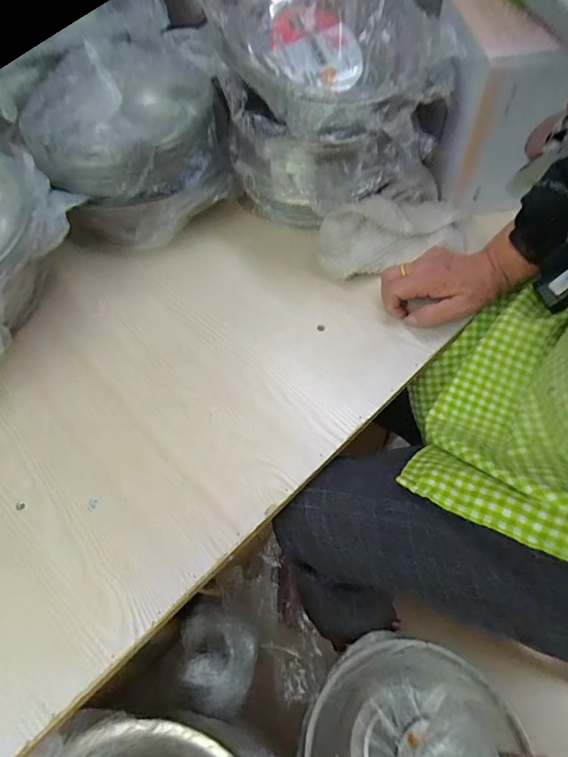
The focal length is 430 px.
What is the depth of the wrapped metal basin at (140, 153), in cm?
52.1
